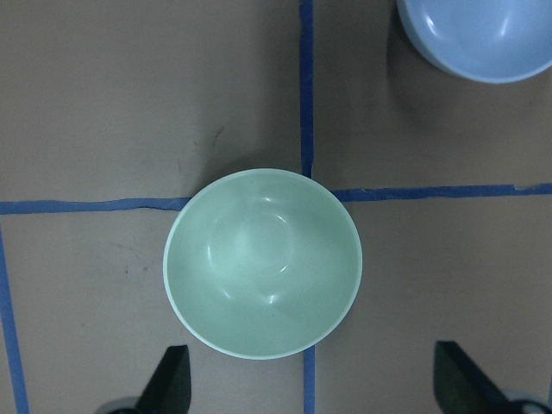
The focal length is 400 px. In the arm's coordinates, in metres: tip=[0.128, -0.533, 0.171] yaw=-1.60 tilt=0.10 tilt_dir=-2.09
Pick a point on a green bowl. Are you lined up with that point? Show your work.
Green bowl: at (263, 256)
Where the gripper would land: (277, 248)
Offset right in the picture ≈ -0.012 m
Offset up in the picture ≈ -0.006 m
Picture right, in the arm's axes = (cos(yaw), sin(yaw)) = (cos(-1.60), sin(-1.60)) = (-0.029, -1.000)
Picture up, in the arm's axes = (-sin(yaw), cos(yaw)) = (1.000, -0.029)
Move = offset right × picture right + offset up × picture up = -0.012 × (-0.029, -1.000) + (-0.006) × (1.000, -0.029) = (-0.006, 0.012) m
Goal = tip + move = (0.128, -0.533) + (-0.006, 0.012) = (0.122, -0.521) m
Distance to move = √((-0.006)² + 0.012²) = 0.013 m
Lined up (within 0.02 m)? 0.013 < 0.02, so yes
